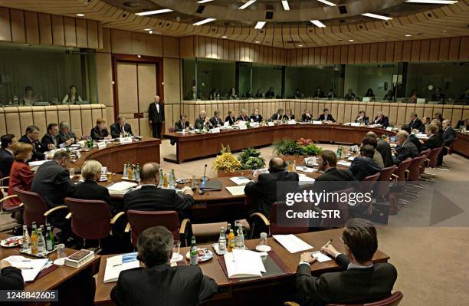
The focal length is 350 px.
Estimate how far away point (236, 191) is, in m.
4.375
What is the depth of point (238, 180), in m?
4.812
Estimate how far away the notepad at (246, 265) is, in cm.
254.4
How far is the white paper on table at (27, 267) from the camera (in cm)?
248.8
